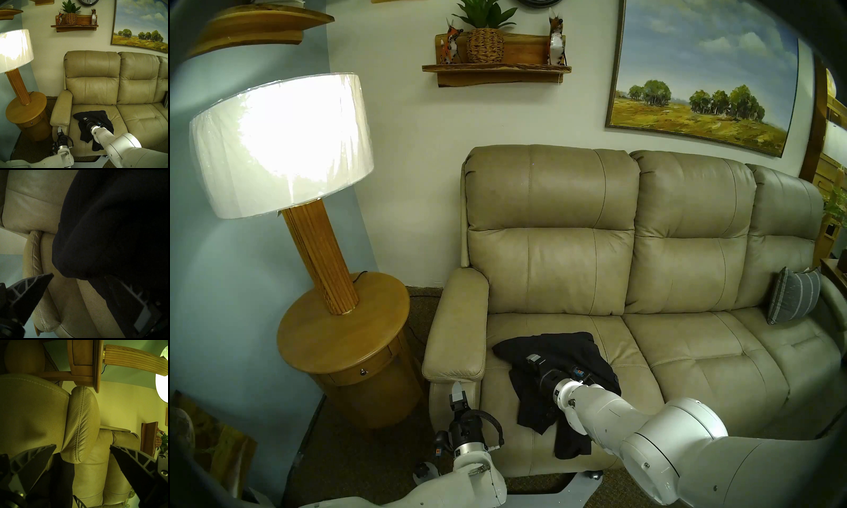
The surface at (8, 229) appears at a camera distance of 43.7 cm.
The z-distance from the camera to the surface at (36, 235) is 37.4 cm.
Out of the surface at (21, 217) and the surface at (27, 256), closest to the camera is the surface at (27, 256).
